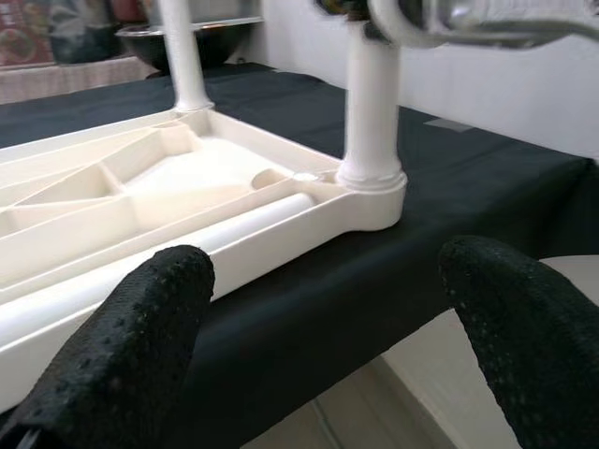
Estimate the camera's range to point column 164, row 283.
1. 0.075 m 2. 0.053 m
1. 0.075 m
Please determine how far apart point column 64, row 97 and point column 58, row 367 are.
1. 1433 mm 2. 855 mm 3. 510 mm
2. 855 mm
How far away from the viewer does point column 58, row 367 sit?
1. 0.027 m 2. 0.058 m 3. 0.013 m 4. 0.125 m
2. 0.058 m
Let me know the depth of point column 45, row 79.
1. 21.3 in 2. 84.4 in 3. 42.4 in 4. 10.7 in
3. 42.4 in
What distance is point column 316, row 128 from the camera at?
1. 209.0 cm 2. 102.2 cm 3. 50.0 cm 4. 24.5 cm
3. 50.0 cm
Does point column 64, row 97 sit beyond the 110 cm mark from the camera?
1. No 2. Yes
1. No
